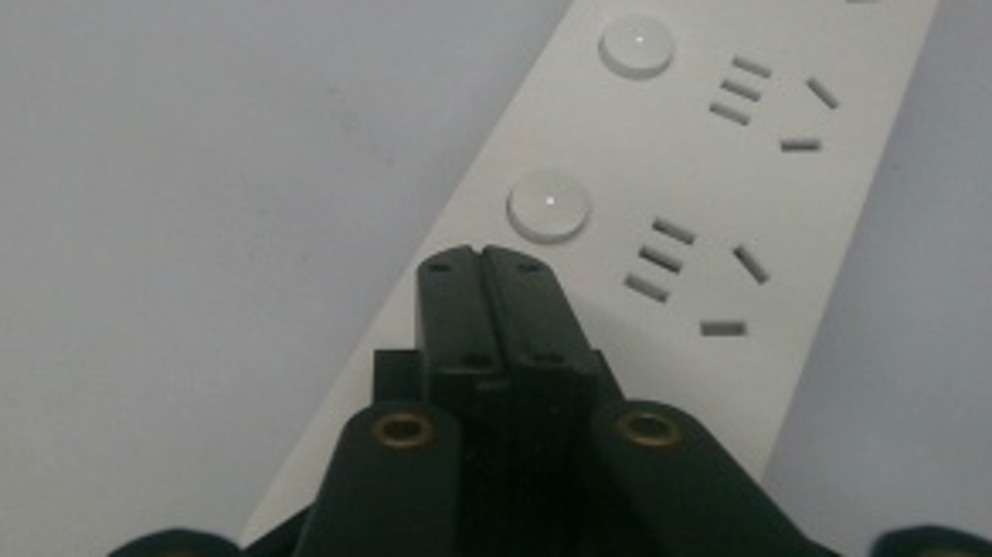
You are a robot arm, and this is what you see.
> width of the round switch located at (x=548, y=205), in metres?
0.016 m
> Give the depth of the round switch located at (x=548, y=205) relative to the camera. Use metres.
0.143 m
